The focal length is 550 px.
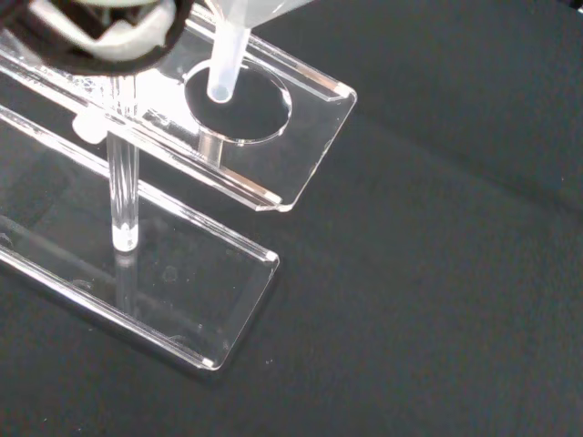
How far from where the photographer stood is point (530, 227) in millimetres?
488

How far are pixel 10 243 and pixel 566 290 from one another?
1.386 ft

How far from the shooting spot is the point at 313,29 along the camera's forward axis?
1.804ft

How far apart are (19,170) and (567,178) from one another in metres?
0.472

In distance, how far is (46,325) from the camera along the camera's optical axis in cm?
34.9

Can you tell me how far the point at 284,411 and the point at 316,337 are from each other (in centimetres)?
5.5

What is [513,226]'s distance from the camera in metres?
0.484

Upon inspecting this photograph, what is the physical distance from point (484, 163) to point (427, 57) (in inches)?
5.24

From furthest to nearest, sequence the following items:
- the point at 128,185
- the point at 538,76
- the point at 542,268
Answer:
the point at 538,76
the point at 542,268
the point at 128,185

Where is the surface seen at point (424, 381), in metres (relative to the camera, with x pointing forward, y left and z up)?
(0.391, -0.091, -0.113)

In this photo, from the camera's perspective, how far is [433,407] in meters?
0.383

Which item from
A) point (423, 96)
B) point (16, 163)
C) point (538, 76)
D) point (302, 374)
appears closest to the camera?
point (302, 374)

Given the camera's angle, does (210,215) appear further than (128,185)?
Yes

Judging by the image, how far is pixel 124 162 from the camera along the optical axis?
296mm

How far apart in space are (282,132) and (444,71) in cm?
38.9

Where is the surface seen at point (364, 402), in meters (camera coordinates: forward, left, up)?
(0.373, -0.047, -0.123)

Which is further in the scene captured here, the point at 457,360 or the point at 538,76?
the point at 538,76

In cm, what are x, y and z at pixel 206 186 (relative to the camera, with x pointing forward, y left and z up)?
(42.9, 6.8, 2.6)

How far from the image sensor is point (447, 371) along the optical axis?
399 millimetres

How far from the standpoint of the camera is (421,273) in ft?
1.431

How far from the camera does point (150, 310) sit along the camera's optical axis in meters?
0.368

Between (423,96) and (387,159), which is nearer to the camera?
(387,159)

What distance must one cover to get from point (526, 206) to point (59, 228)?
15.15 inches
